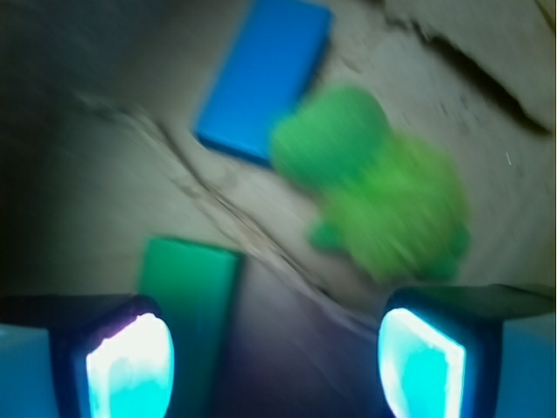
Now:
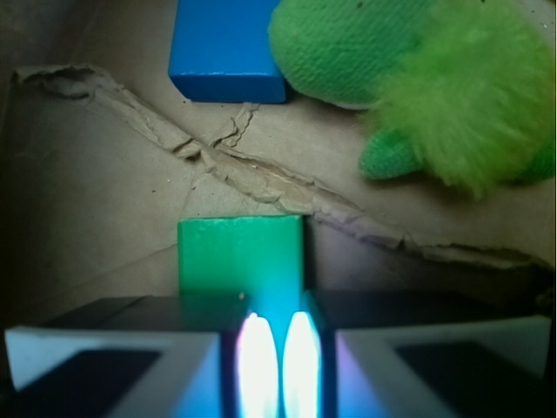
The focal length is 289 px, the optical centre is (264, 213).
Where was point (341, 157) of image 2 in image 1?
[300, 222]
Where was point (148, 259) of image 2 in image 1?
[137, 256]
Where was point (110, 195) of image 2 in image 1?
[123, 199]
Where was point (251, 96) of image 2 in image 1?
[249, 160]
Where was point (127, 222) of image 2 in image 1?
[129, 223]
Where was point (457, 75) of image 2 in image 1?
[376, 202]
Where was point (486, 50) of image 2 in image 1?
[401, 192]
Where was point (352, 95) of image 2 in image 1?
[312, 189]
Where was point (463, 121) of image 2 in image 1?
[373, 232]
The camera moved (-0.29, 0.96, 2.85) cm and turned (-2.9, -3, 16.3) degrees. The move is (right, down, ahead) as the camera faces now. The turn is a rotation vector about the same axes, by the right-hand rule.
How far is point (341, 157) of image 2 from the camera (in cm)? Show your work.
In image 1: (300, 222)
Lens distortion: small
With the camera's turn undone = (300, 222) rotated by (2.9, 3, -16.3) degrees = (314, 195)
Disparity in y = 195 − 157 = 38 px
Pixels from centre = 195 − 213 = -18 px
Depth = (focal length × move down − pixels from centre × move ahead) / disparity = (289 × 0.96 − (-18) × 2.85) / 38 = (277.44 − (-51.3)) / 38 = 328.74 / 38 = 8.7 cm
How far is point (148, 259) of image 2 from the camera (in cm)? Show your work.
In image 1: (137, 256)
Lens distortion: small
With the camera's turn undone = (137, 256) rotated by (2.9, 3, -16.3) degrees = (170, 271)
Disparity in x = 170 − 148 = 22 px
Pixels from centre = 170 − 264 = -94 px
Depth = (focal length × move right − pixels from centre × move ahead) / disparity = (289 × (-0.29) − (-94) × 2.85) / 22 = (-83.81 − (-267.9)) / 22 = 184.09 / 22 = 8.4 cm
